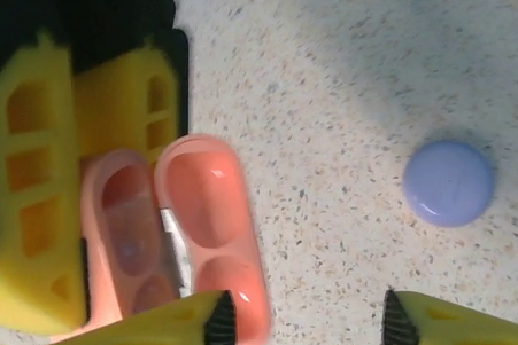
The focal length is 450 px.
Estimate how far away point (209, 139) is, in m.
0.108
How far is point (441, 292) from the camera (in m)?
0.252
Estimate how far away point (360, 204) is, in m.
0.270
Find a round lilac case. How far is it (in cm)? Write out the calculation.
Pixel: (449, 182)
Opposite edges: (402, 183), (494, 183)
Span in the image = 494 - 402 = 92 px
Physical span ≈ 4.9 cm
Distance = focal length × physical span / span in the image = 450 × 4.9 / 92 = 24.0 cm
